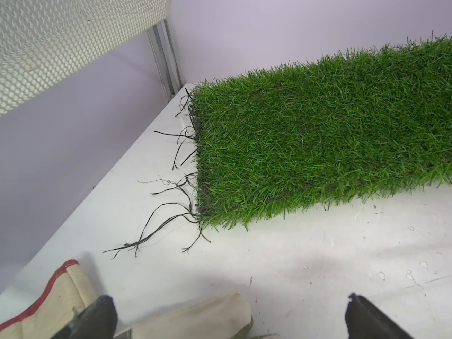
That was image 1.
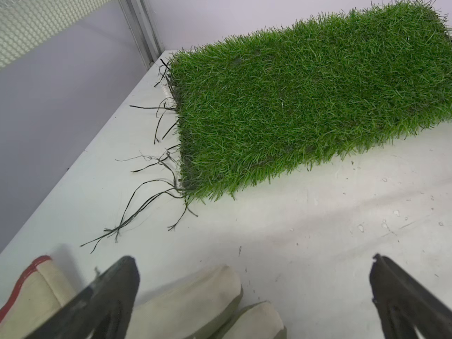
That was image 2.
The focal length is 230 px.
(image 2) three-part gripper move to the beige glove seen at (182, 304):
Left 0.046 m, down 0.058 m, forward 0.020 m.
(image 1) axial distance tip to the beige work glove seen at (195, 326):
0.024 m.
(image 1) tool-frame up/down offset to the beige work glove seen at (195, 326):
Down 0.050 m.
